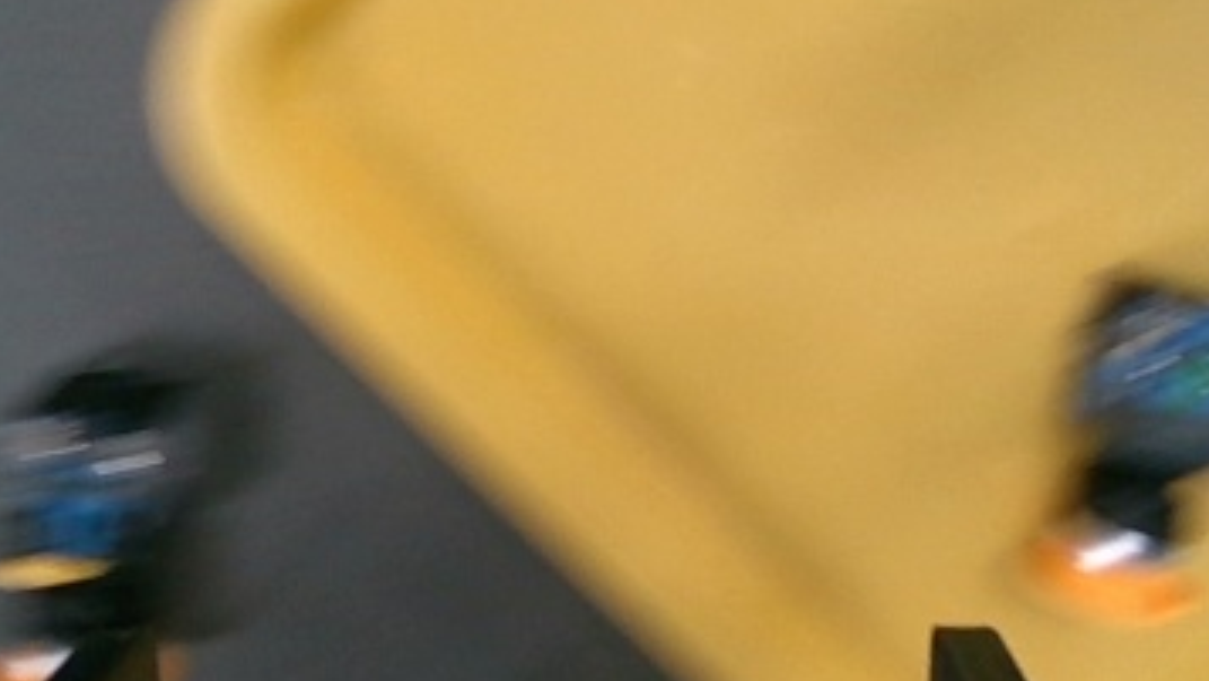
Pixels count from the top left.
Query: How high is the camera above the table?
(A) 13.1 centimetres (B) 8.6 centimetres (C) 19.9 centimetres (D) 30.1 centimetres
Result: (D)
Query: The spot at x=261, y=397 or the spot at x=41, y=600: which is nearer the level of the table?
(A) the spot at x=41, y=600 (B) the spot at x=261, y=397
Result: (B)
